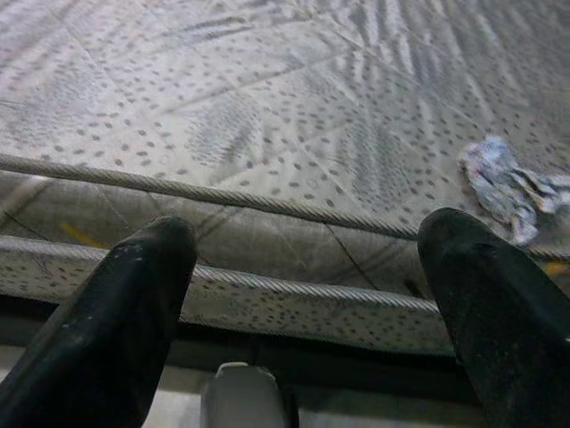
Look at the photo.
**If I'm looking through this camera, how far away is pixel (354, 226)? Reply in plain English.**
About 29.4 centimeters from the camera.

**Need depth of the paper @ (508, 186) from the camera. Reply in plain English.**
It's 29.8 centimeters away.

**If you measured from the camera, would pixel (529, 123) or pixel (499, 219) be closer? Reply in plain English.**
Pixel (499, 219).

